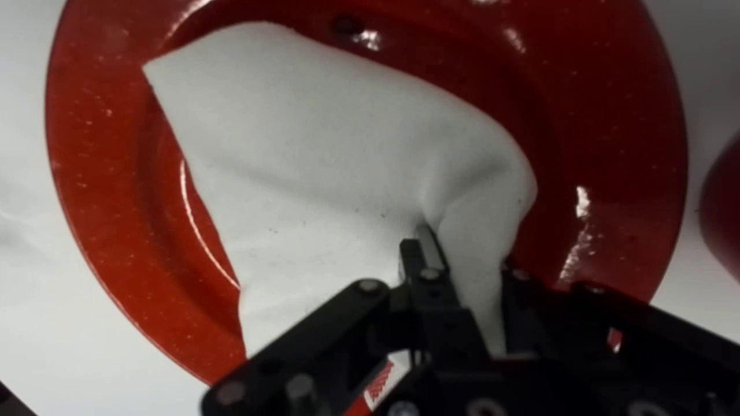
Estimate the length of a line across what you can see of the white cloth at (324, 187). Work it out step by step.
Physical span ≈ 14.0 cm
Edges: (198, 190), (535, 184)
Span in pixels = √((535 − 198)² + (190 − 184)²) = 337 px
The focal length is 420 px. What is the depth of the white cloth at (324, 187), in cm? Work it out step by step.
Distance from the camera = focal length × physical span ÷ span in pixels = 420 × 14.0 ÷ 337 = 17.4 cm
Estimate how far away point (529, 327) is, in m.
0.107
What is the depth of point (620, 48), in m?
0.138
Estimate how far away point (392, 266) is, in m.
0.178
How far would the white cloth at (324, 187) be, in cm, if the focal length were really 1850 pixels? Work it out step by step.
Distance from the camera = focal length × physical span ÷ span in pixels = 1850 × 14.0 ÷ 337 = 76.9 cm
